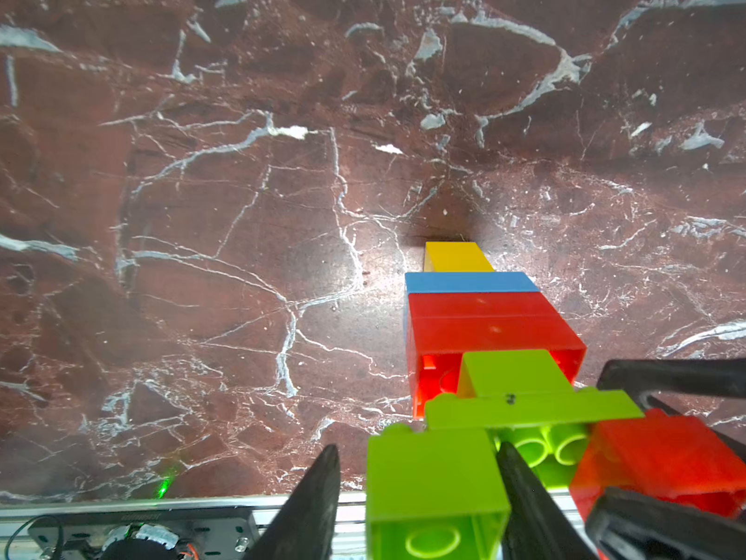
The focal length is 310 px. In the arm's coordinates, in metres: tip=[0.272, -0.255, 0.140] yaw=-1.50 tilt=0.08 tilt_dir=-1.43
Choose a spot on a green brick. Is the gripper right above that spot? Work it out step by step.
Green brick: pixel (434, 479)
Where the gripper would land: (416, 456)
Error right in the image ≈ 0.003 m
Error up in the image ≈ 0.013 m, after correcting for the viewing angle (in raw pixels, the point is below the landing spot)
Image right, in the arm's axes = (cos(yaw), sin(yaw)) = (cos(-1.50), sin(-1.50)) = (0.071, -0.997)
Image up, in the arm's axes = (-sin(yaw), cos(yaw)) = (0.997, 0.071)
Move = error right × image right + error up × image up = 0.003 × (0.071, -0.997) + 0.013 × (0.997, 0.071) = (0.013, -0.002) m
Target = tip + move = (0.272, -0.255) + (0.013, -0.002) = (0.285, -0.257) m
Distance to move = √(0.013² + (-0.002)²) = 0.013 m
Lined up (within 0.02 m)? 0.013 < 0.02, so yes
